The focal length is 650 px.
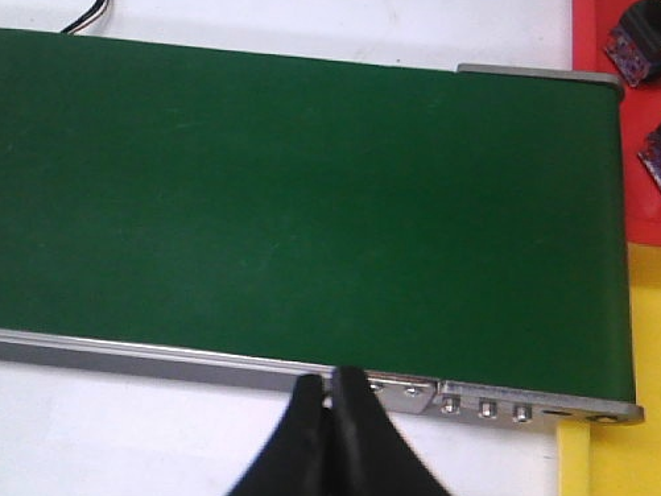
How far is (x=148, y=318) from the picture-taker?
0.875 feet

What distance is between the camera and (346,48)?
403 mm

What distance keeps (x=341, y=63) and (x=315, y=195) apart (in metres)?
0.071

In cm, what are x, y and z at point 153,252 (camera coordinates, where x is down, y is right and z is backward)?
(0.2, -7.6, -27.8)

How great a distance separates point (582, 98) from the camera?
0.306 meters

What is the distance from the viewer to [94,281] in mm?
273

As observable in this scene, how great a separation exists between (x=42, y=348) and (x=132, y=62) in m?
0.139

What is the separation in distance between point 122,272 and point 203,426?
93 millimetres

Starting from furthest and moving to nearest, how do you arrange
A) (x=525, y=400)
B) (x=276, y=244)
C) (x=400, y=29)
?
(x=400, y=29) → (x=276, y=244) → (x=525, y=400)

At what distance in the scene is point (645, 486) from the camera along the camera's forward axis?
0.307 metres

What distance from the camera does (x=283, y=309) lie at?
0.268 meters

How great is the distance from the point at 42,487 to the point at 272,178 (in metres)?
0.182

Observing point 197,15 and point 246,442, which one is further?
point 197,15

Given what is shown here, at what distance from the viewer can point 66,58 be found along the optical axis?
314 mm

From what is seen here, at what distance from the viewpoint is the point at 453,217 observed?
0.284m

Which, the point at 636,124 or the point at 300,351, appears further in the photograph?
the point at 636,124

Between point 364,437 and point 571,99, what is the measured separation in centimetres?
26.0

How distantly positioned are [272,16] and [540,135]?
199 millimetres

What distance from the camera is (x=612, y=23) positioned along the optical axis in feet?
1.346

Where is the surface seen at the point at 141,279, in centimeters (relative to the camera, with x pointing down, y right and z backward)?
(1.3, -7.9, -27.3)

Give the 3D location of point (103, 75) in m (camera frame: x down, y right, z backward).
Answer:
(-0.082, -0.108, -0.311)

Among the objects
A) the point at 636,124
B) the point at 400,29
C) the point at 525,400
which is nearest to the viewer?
the point at 525,400

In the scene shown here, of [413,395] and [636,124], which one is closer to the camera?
[413,395]
